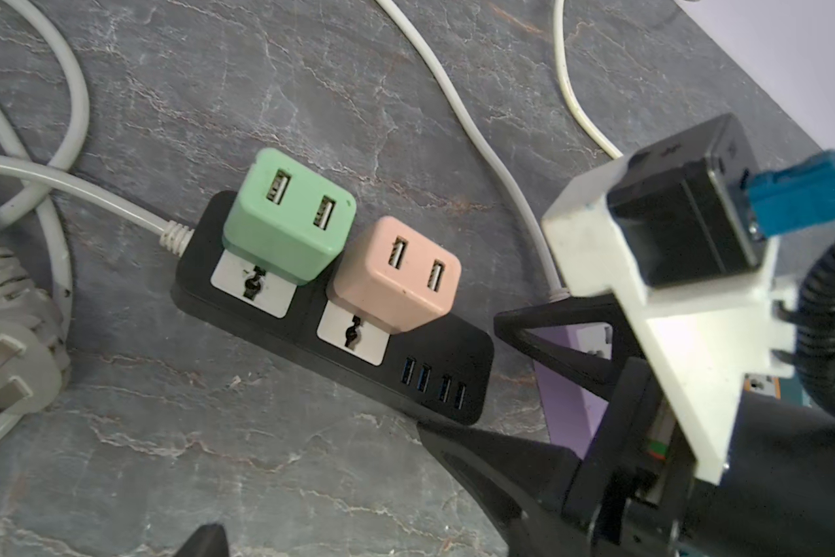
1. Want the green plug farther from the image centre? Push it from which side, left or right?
right
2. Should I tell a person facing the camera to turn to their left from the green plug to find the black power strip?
yes
